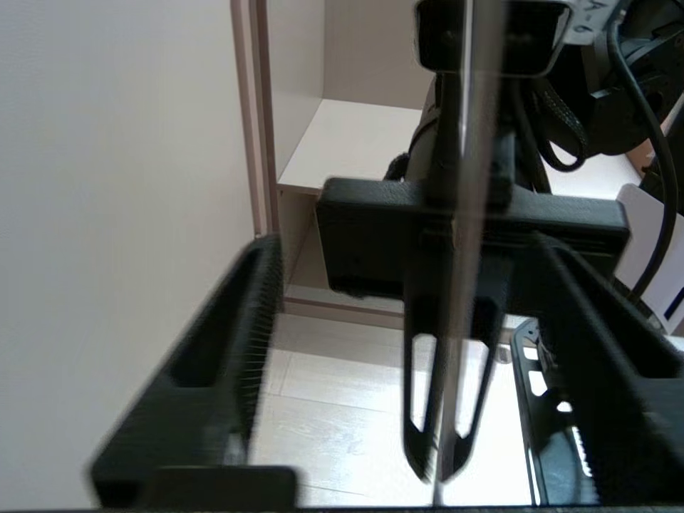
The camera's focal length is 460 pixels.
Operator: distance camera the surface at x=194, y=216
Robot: 65.9 cm
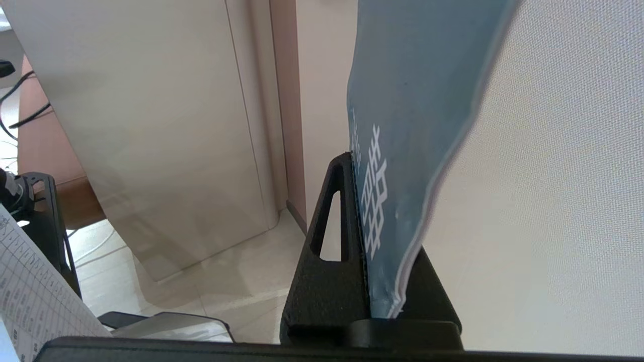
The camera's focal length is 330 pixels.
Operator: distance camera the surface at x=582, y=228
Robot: 23.0 cm
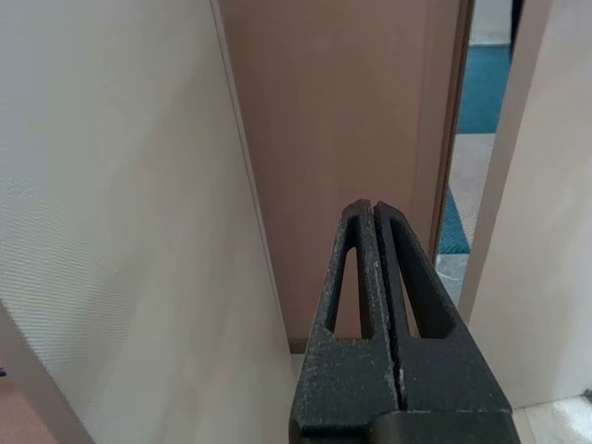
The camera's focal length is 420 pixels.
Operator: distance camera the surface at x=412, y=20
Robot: 48.0 cm
